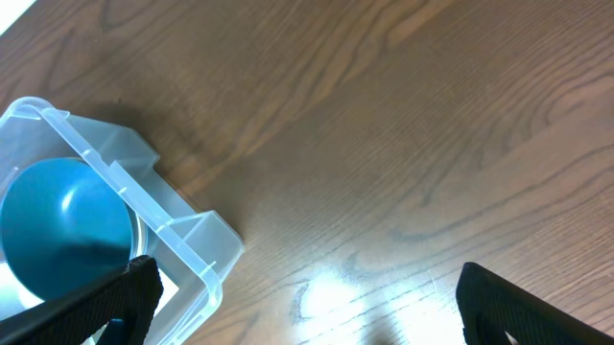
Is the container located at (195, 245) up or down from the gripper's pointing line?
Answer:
Move the gripper down.
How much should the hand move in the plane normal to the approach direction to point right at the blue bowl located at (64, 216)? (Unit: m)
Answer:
Shift 0.317 m to the left and 0.151 m down.
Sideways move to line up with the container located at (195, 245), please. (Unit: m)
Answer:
Something like 0.113 m to the left.
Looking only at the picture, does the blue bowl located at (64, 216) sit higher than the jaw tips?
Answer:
Yes.
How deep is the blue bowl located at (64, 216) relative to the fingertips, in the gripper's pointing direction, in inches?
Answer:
10.6 in from the fingertips.
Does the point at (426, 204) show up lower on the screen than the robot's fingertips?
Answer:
No.
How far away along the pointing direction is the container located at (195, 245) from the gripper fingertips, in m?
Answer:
About 0.185 m, forward only.
